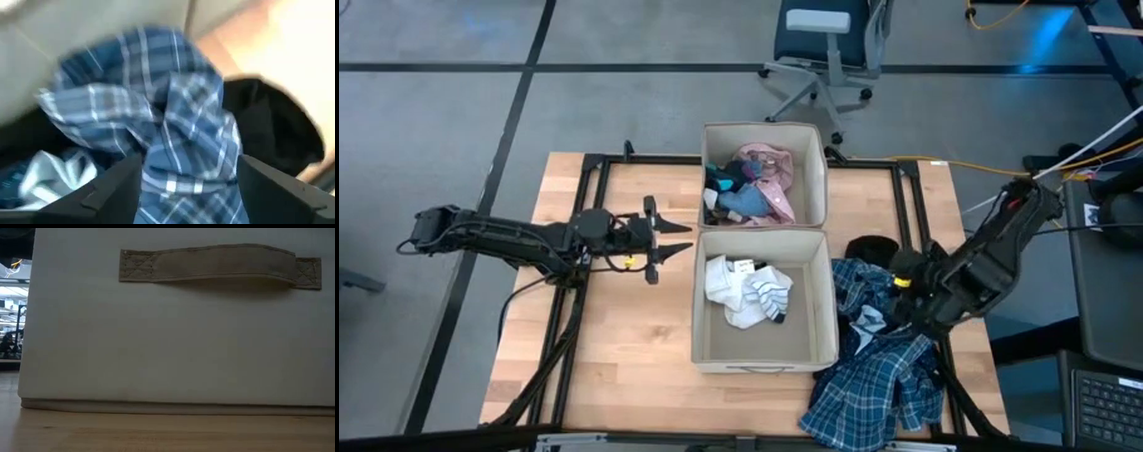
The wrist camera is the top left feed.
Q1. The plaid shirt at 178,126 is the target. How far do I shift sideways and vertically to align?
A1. 0.6 cm left / 0.1 cm up

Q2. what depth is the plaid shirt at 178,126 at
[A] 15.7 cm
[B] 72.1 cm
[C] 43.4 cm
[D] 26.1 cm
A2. [A]

